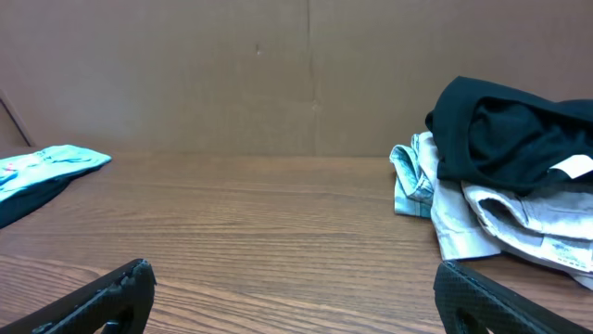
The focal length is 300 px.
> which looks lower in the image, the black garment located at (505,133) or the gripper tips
The gripper tips
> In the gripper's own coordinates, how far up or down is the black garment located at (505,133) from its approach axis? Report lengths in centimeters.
3.2 cm down
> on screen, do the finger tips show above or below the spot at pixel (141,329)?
Above
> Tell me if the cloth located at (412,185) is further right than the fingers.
Yes
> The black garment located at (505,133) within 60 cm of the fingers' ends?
Yes
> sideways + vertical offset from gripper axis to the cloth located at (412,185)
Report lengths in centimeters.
16.5 cm right, 12.9 cm down
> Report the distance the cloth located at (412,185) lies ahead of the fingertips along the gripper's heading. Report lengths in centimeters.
Around 30.2 cm
